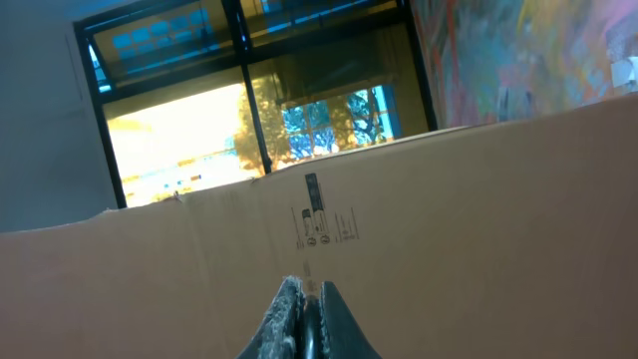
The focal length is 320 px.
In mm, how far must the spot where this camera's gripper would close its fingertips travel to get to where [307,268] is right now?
493

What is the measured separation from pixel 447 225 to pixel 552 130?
0.213 meters

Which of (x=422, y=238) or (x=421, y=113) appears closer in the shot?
(x=422, y=238)

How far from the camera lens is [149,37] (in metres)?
2.901

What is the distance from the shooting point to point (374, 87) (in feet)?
8.909

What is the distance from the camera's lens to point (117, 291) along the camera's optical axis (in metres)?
0.631

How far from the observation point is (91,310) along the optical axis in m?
0.639

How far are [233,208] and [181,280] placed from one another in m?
0.174

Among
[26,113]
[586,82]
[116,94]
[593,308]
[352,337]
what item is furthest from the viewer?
[116,94]

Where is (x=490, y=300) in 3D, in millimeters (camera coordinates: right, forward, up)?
(285, 521, -200)

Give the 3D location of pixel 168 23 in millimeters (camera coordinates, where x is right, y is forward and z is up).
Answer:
(-1316, 2871, 1381)

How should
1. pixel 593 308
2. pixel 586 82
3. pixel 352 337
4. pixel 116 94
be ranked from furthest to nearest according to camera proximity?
pixel 116 94 → pixel 586 82 → pixel 593 308 → pixel 352 337

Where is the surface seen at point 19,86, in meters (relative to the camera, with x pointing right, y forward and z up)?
(-2.310, 2.495, 0.712)

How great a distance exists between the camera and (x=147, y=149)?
2.976m

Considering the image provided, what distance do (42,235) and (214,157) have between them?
7.570 feet

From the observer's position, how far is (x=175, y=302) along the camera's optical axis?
61.3 centimetres

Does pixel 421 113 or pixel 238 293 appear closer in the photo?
pixel 238 293

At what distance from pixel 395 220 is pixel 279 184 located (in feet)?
0.683

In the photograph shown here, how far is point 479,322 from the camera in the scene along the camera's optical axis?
526 millimetres

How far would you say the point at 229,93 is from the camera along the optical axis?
2858 mm

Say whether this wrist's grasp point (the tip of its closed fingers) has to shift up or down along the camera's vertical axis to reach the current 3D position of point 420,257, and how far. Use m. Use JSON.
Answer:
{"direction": "down", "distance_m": 0.098}

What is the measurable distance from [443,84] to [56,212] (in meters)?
3.021

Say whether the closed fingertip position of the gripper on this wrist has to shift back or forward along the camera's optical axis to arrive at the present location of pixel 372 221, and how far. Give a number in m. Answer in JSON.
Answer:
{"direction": "forward", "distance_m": 0.449}

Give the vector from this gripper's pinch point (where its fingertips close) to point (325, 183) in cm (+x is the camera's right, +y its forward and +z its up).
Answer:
(1.7, 46.2, 2.4)

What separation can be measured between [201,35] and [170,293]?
2.776 metres

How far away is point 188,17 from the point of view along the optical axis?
2.844m

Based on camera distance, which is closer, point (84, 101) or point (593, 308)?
point (593, 308)
